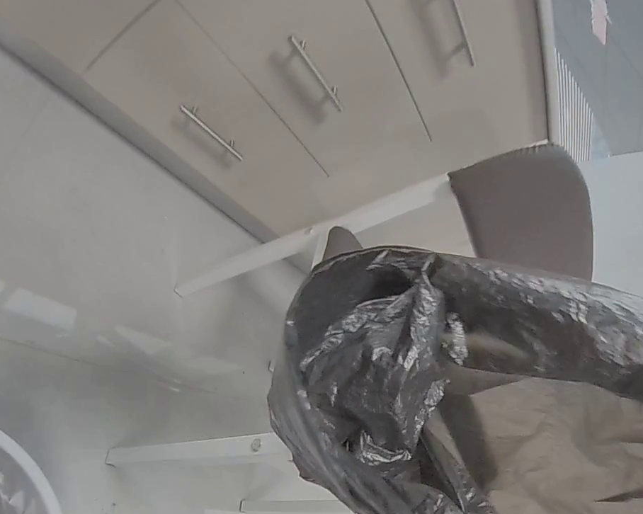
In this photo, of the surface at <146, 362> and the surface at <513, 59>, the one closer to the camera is the surface at <513, 59>.
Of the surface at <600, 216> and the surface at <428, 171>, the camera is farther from the surface at <600, 216>.
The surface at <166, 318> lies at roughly 754 millimetres from the camera.
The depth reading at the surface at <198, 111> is 674 millimetres.
